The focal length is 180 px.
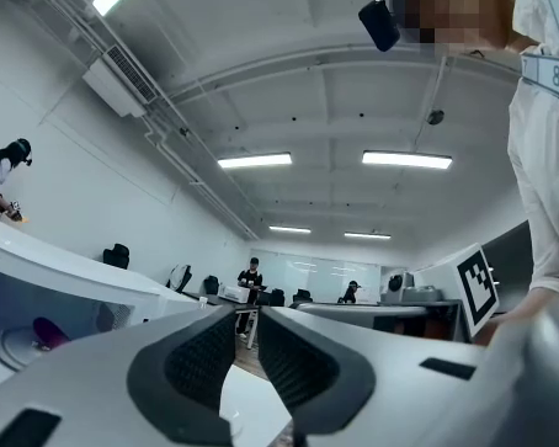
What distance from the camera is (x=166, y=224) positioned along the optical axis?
10.770 ft

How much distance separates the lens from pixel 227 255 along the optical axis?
5779mm

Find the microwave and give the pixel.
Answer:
(52, 266)

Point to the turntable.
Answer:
(12, 344)

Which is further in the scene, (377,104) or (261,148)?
(261,148)

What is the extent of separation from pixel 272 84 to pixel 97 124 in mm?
2589

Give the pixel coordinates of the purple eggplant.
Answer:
[51,335]

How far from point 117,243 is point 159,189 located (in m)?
1.276

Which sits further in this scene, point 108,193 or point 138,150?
point 138,150

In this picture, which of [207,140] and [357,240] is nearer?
[207,140]

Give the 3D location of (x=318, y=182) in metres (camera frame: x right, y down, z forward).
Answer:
(0.954, -0.982, 4.484)

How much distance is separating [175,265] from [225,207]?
1815mm

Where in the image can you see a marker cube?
(477, 287)

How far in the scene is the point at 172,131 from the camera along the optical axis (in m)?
2.572

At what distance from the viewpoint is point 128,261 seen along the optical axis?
2.354 m

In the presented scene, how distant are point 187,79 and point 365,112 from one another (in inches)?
103.05

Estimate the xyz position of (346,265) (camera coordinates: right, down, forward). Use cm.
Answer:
(211.3, 130.2, 572.3)

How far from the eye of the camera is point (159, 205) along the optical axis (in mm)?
3055

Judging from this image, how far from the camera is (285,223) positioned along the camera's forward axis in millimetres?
6386

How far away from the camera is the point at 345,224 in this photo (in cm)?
606.9

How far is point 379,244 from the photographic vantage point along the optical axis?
570.9 centimetres
